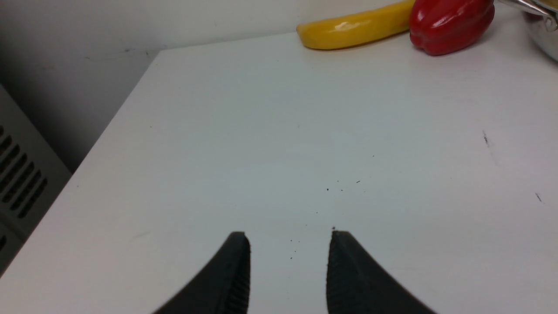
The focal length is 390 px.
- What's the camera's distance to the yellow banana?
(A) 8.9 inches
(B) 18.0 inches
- B
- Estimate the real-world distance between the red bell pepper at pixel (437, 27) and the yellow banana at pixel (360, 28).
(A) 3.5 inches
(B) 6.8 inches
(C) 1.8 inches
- A
